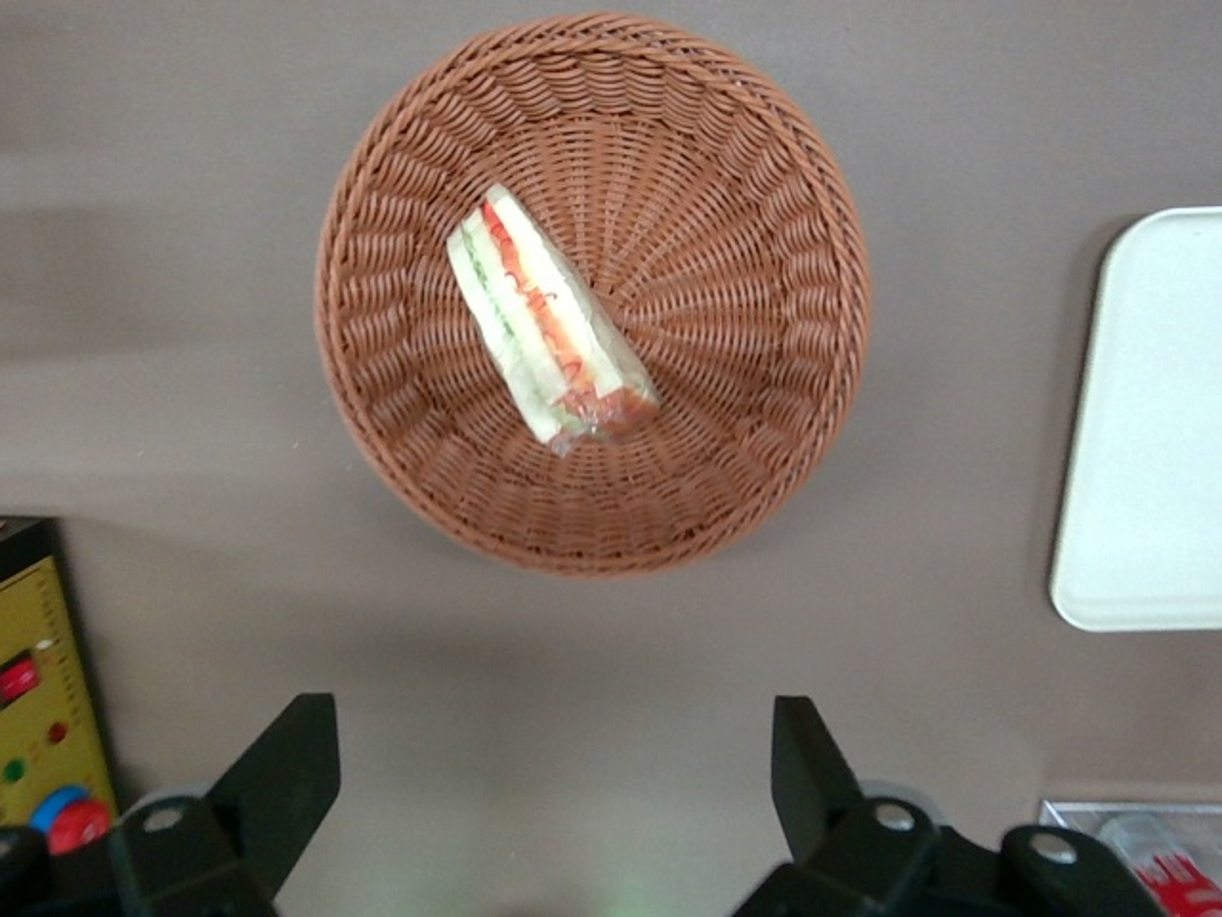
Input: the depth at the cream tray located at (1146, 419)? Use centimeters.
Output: 45.2 cm.
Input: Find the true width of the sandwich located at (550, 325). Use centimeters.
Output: 5.5 cm.
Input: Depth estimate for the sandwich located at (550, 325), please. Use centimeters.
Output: 34.4 cm.
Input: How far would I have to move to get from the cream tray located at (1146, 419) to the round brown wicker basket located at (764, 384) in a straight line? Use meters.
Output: 0.239 m.
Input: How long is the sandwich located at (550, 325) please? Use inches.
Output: 5.7 in.
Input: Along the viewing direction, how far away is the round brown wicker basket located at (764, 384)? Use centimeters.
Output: 43.9 cm.
